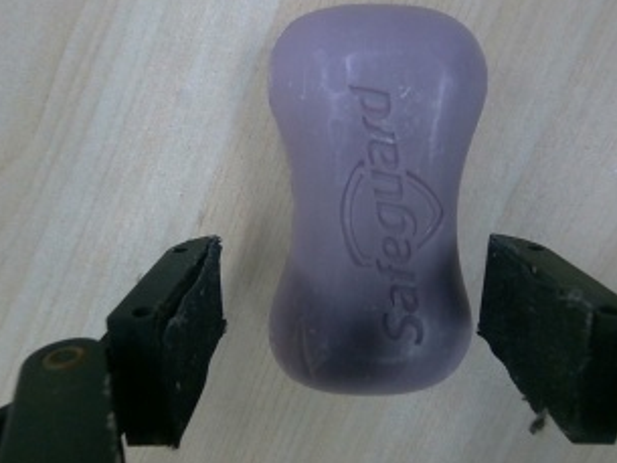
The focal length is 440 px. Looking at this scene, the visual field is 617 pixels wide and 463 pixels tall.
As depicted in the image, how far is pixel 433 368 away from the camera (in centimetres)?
10.0

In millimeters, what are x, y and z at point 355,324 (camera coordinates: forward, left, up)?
(97, -10, -21)

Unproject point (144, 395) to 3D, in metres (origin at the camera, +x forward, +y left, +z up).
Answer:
(0.068, 0.025, -0.025)

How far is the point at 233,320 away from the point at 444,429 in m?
0.07

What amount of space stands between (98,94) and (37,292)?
5.9 cm

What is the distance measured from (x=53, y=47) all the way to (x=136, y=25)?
0.02m

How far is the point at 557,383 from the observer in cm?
7.3

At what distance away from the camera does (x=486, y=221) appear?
0.416 feet

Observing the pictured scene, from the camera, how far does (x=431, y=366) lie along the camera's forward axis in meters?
0.10

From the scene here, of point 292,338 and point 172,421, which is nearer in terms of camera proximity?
point 172,421

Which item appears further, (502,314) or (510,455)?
(510,455)

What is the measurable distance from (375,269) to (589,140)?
8.1 centimetres

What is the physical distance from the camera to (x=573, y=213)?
127mm

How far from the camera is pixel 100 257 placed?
4.93 inches

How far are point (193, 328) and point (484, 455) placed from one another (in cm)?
11.0

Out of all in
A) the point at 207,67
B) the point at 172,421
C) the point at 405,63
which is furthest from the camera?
the point at 207,67

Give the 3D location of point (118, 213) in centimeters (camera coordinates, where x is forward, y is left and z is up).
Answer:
(12.4, 5.3, 0.5)

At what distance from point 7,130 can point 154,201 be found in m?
0.04

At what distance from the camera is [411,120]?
0.09 m

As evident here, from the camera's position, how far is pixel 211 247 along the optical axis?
3.67 inches

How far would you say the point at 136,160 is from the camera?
0.400 feet

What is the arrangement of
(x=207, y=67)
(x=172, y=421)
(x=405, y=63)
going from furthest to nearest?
(x=207, y=67), (x=405, y=63), (x=172, y=421)

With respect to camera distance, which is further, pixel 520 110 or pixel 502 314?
pixel 520 110
